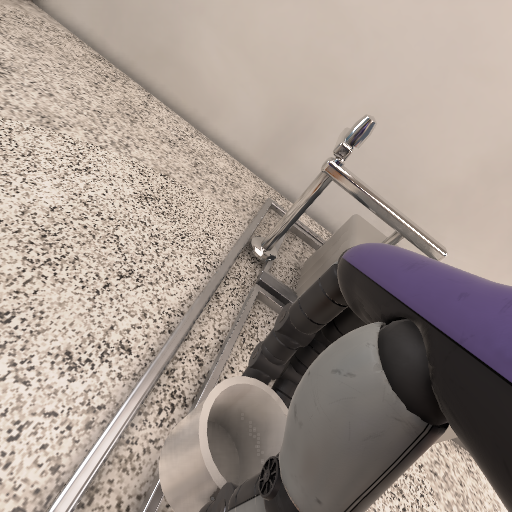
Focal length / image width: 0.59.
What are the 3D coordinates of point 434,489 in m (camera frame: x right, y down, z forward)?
(0.323, 0.422, 0.566)

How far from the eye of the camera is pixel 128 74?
3.042 ft

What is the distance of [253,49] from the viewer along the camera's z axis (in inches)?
31.37

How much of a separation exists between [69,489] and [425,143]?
3.067 ft

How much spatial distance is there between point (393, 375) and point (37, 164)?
64.0cm

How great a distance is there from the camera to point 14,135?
55.5cm

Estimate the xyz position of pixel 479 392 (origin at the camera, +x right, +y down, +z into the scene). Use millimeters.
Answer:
(61, 37, 85)

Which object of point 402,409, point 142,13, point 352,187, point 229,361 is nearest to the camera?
point 402,409

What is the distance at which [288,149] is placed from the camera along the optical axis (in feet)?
2.97

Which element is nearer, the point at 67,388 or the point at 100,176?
the point at 67,388

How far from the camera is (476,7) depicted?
0.64 metres

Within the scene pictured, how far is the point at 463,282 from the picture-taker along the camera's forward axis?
115 millimetres

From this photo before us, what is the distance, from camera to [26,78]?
670mm

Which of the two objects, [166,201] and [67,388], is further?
[166,201]

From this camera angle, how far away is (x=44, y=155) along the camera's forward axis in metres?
0.56

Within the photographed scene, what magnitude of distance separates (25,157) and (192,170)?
0.35 metres

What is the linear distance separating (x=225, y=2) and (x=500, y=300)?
929 mm

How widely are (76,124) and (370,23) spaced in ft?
2.24

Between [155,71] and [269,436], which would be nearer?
[269,436]

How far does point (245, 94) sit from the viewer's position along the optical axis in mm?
860

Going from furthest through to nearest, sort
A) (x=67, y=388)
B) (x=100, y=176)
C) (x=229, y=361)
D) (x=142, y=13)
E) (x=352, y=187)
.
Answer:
1. (x=142, y=13)
2. (x=100, y=176)
3. (x=352, y=187)
4. (x=229, y=361)
5. (x=67, y=388)

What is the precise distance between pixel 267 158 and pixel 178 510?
856 mm

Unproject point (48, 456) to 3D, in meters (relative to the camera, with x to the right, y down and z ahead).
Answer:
(-0.212, 0.205, 0.319)
